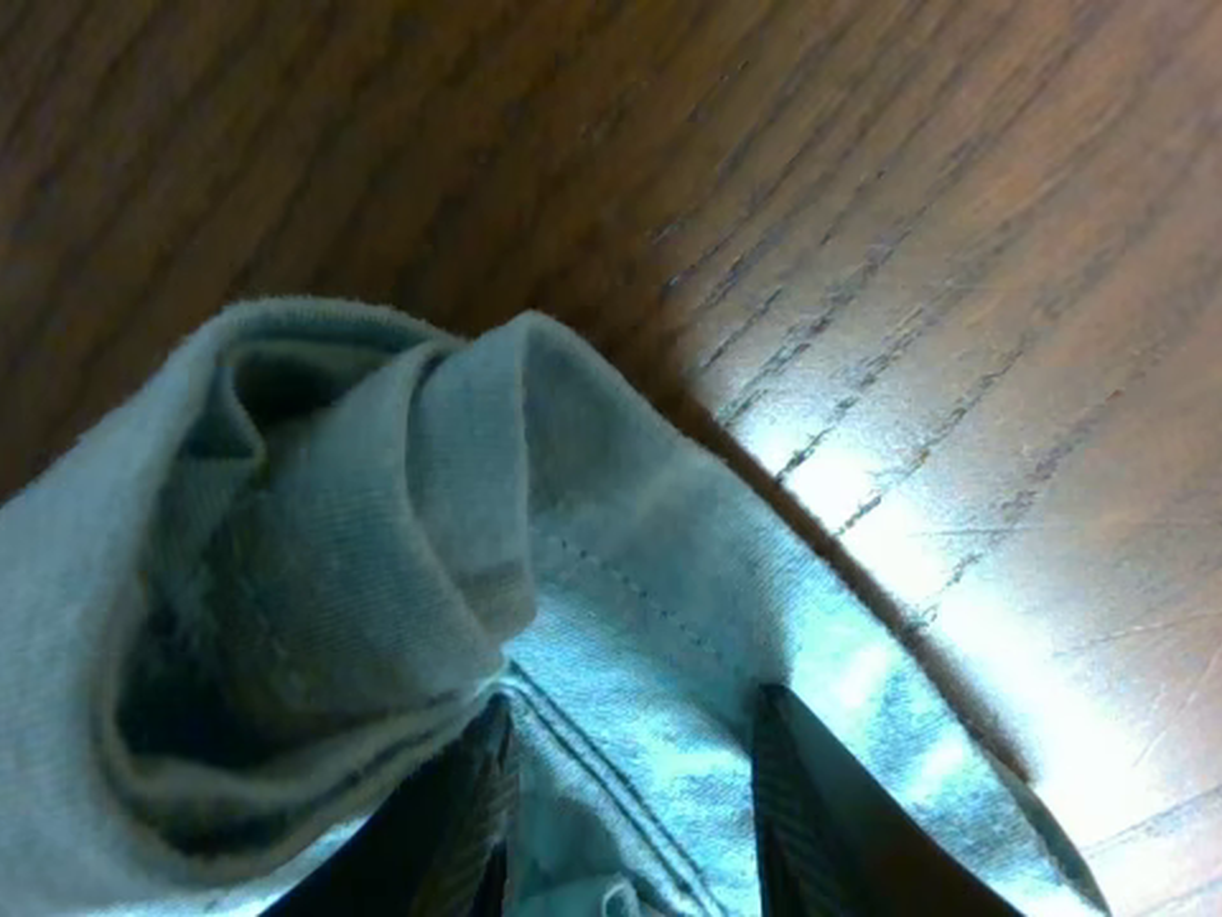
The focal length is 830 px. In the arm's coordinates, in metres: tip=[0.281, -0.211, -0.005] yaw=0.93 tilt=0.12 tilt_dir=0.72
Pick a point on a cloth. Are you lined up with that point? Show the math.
Cloth: at (385, 523)
Where the gripper would land: (624, 742)
Offset right in the image ≈ -0.021 m
Offset up in the image ≈ 0.037 m
Image right, in the arm's axes = (cos(yaw), sin(yaw)) = (cos(0.93), sin(0.93)) = (0.598, 0.802)
Image up, in the arm's axes = (-sin(yaw), cos(yaw)) = (-0.802, 0.598)
Move = offset right * image right + offset up * image up = -0.021 * (0.598, 0.802) + 0.037 * (-0.802, 0.598) = (-0.042, 0.005) m
Goal = tip + move = (0.281, -0.211) + (-0.042, 0.005) = (0.239, -0.206) m
Distance to move = sqrt((-0.042)^2 + 0.005^2) = 0.042 m
Lined up (within 0.02 m)? 0.042 >= 0.02, so no
